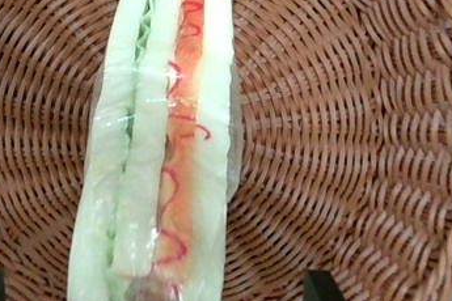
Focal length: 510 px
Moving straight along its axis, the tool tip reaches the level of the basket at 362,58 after 10.2 centimeters.
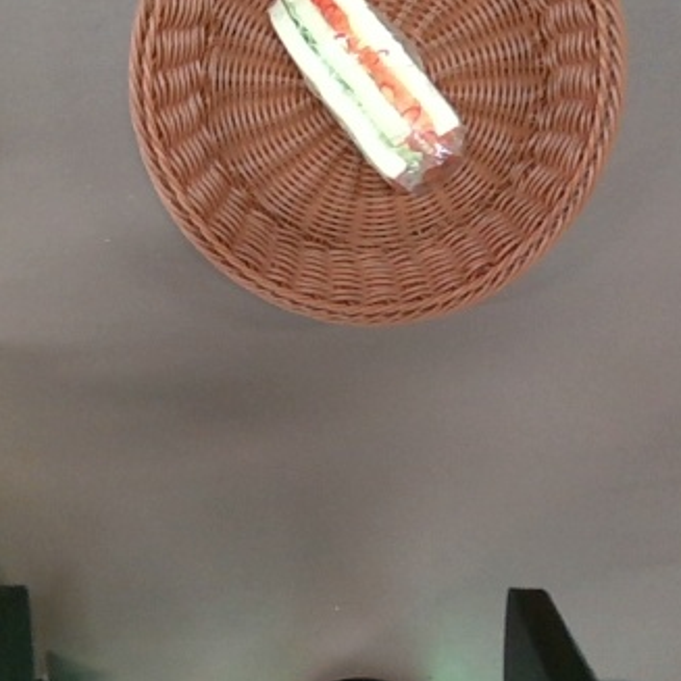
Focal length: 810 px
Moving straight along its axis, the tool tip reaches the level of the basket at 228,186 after 39.2 centimeters.
